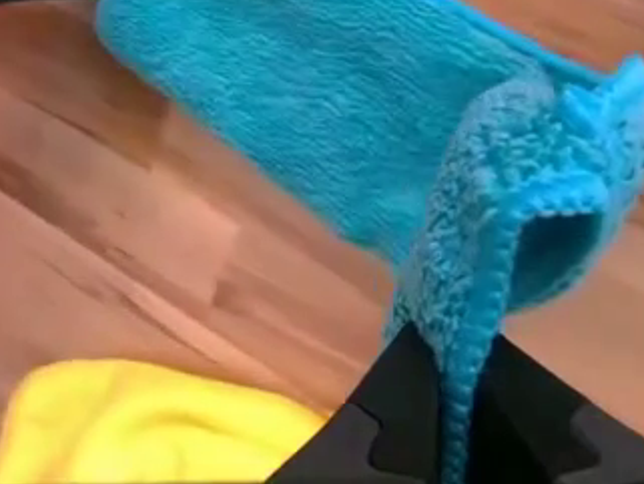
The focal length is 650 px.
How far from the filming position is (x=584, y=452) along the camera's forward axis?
0.061 metres

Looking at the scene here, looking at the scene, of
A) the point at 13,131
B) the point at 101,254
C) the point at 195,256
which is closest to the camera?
the point at 195,256

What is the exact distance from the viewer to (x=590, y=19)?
186mm

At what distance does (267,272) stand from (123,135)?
0.293 ft

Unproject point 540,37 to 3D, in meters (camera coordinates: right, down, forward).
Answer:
(0.067, -0.063, 0.193)

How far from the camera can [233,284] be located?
25.5 cm

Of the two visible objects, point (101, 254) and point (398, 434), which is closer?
point (398, 434)

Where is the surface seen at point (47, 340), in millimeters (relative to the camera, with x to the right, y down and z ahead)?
(-124, 45, 309)

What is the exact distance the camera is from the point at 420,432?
0.067 metres

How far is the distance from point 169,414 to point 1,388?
12.7cm

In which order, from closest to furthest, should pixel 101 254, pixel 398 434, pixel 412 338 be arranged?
pixel 398 434, pixel 412 338, pixel 101 254

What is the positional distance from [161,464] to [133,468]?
0.035ft

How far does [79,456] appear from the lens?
0.825 feet

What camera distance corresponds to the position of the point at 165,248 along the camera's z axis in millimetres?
271

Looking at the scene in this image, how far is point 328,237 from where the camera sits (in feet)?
0.766

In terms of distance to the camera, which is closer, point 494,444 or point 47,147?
point 494,444

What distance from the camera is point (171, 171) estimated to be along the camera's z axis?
26.7 centimetres

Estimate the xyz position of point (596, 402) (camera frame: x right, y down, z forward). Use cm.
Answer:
(8.4, 4.9, 19.0)

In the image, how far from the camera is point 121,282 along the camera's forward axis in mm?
284

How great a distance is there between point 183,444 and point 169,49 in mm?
138

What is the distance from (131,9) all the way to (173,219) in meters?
0.083

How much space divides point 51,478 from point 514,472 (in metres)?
0.238
